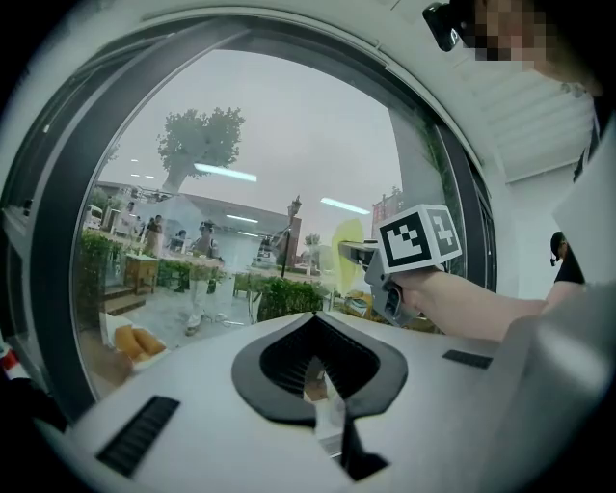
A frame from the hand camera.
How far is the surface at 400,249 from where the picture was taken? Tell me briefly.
Somewhere near 5.4 inches.

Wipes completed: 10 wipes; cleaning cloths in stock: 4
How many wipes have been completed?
10 wipes have been completed.

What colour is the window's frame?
The window frame is dark grey or black.

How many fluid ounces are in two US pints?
There are 32 US fluid ounces in two US pints.

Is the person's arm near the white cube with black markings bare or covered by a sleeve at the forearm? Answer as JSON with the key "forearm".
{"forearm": "bare"}

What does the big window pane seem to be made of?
It seems to be made of clear glass.

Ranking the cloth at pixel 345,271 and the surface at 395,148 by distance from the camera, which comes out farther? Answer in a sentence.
That's the surface at 395,148.

